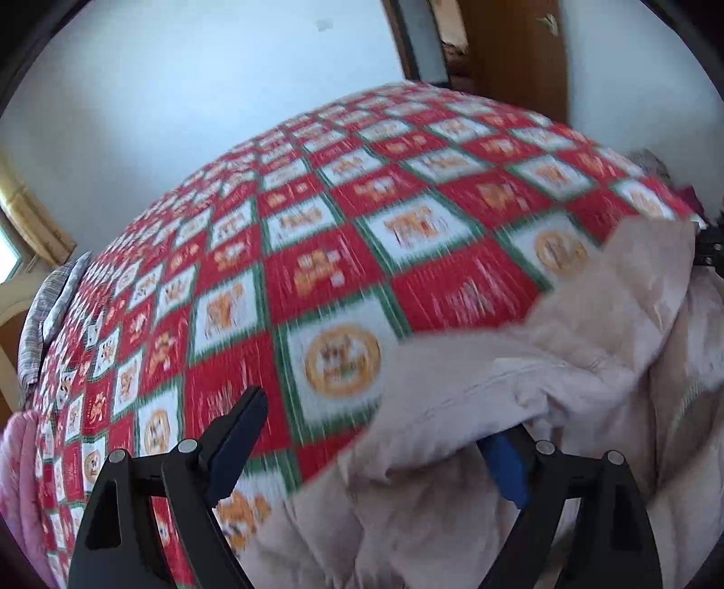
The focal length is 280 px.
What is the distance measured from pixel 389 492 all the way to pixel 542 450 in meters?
0.07

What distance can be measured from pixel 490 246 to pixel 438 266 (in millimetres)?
46

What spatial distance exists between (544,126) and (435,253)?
374 millimetres

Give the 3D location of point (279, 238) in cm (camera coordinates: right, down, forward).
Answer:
(-9.3, -8.1, 28.6)

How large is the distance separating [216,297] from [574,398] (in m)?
0.29

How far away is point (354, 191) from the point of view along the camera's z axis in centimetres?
30.0

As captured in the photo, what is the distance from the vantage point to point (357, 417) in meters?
0.15

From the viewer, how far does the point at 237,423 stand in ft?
0.27

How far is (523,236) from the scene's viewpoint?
19.5 centimetres

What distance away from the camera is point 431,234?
0.731ft

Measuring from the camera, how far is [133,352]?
0.851 feet

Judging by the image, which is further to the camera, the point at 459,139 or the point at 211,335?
the point at 459,139

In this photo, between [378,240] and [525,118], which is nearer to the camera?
[378,240]

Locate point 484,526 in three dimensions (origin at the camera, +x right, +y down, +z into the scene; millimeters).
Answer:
(51, 91, 85)

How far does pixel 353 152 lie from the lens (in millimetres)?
382

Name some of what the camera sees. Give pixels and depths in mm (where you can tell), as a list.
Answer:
- beige padded coat (565,362)
- red-and-white checked bedspread (316,271): 233 mm

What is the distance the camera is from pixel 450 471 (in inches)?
3.93

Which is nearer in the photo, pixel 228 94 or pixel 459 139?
pixel 459 139
